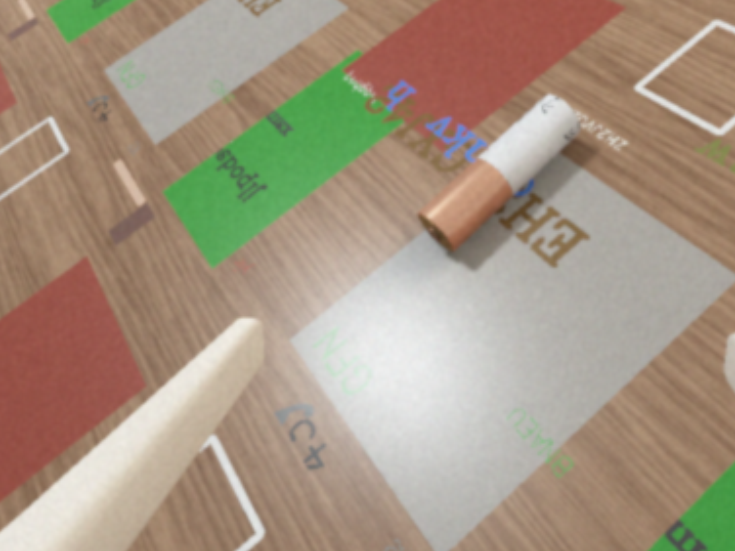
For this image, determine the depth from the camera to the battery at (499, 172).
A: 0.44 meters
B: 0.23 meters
B: 0.23 meters
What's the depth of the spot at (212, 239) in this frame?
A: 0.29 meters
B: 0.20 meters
A: 0.29 meters
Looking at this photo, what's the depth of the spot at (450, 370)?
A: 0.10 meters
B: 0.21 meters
B: 0.21 meters
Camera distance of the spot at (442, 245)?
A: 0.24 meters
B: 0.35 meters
A: 0.24 meters
